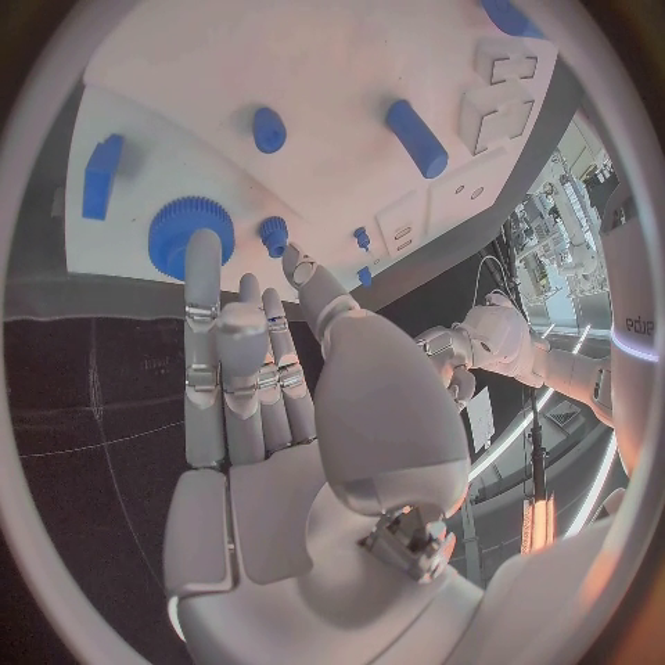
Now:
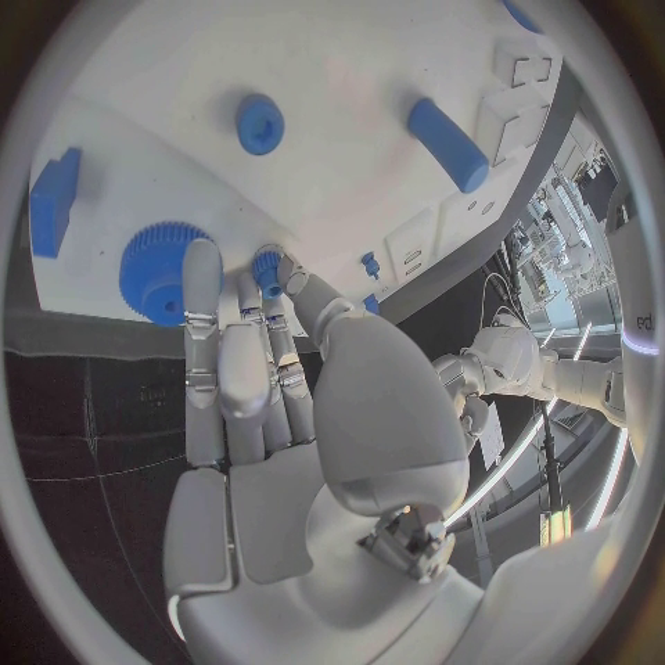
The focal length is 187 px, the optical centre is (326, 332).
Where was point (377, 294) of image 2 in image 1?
[370, 267]
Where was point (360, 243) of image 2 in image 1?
[353, 219]
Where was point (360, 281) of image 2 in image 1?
[353, 253]
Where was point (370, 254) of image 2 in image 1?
[362, 228]
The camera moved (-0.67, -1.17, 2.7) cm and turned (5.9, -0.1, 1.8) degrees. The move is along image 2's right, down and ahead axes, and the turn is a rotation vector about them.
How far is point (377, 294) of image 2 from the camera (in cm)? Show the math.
Same point in image 1: (370, 267)
Lens distortion: too large to triangulate
Depth by eye ≈ 30.6 cm
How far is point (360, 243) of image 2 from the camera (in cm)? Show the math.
Same point in image 1: (353, 219)
Lens distortion: too large to triangulate
Depth by eye ≈ 16.6 cm
